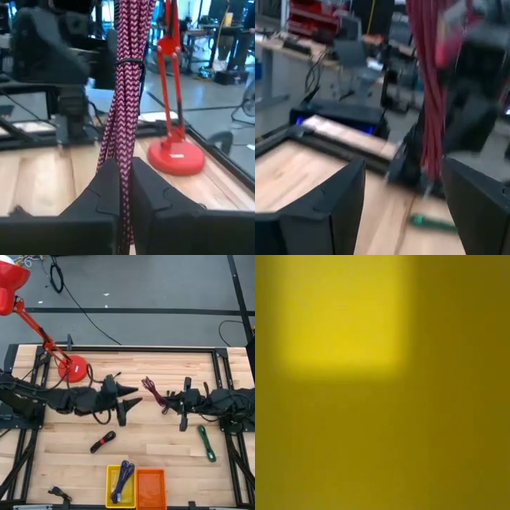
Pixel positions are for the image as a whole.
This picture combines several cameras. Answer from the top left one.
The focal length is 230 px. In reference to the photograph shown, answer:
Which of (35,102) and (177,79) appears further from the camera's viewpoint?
(35,102)

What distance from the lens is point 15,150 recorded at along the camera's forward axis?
0.63m

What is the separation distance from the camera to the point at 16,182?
510mm

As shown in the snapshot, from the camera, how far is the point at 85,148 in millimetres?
667

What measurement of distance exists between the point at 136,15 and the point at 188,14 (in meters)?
5.41

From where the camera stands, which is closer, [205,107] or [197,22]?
[205,107]

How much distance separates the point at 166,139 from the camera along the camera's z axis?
2.042 feet

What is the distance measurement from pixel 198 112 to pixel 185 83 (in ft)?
4.65

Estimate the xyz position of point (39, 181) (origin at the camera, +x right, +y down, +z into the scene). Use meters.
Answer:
(-0.208, 0.129, 0.522)

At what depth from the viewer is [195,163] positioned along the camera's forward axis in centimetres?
59.1

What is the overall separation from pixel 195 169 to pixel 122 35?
1.747ft

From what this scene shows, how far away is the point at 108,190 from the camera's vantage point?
0.07 metres

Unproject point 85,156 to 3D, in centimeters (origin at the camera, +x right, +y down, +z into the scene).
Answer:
(-11.8, 8.2, 62.6)

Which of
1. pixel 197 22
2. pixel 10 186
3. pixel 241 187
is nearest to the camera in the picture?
pixel 10 186

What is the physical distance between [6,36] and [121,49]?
0.14m

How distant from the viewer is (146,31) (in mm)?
99

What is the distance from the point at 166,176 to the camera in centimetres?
57.3

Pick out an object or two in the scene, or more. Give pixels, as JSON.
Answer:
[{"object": "black tie", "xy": [129, 61]}]
